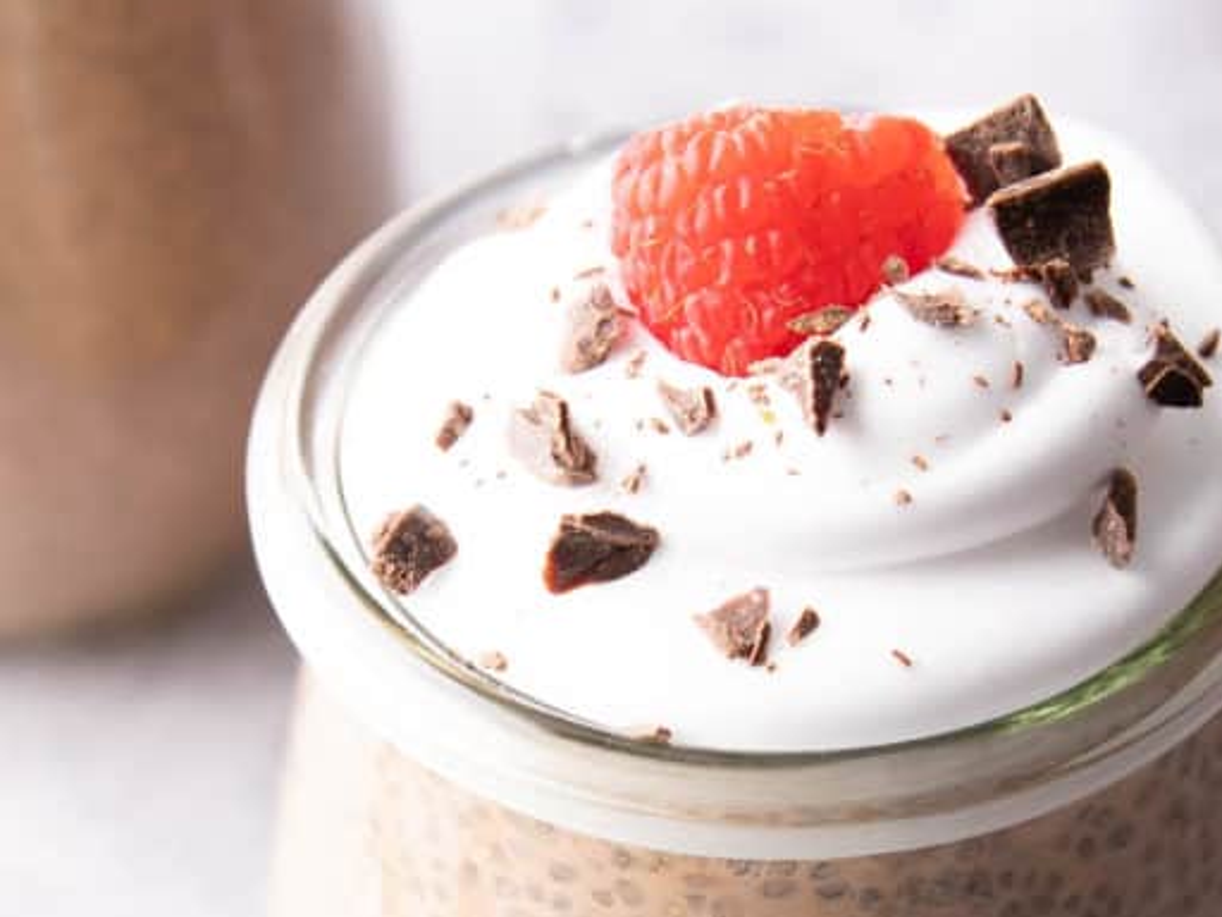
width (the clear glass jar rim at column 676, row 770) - 6.3cm
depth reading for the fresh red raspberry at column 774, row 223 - 28.6cm
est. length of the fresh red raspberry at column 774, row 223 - 2.3cm
